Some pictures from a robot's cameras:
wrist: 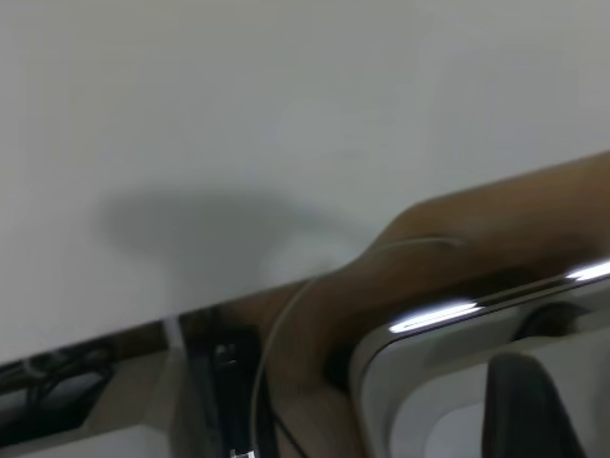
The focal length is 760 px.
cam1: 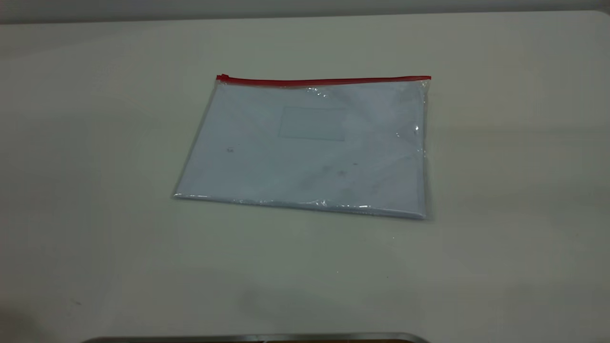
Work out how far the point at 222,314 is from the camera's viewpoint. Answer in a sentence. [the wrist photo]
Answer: It's roughly 1.27 m from the lens.
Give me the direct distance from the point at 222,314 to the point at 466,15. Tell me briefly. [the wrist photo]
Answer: Just about 0.91 m.
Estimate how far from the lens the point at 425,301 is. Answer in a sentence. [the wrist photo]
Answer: It's roughly 1.32 m from the lens.
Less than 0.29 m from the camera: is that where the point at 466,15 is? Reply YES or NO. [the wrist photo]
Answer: NO
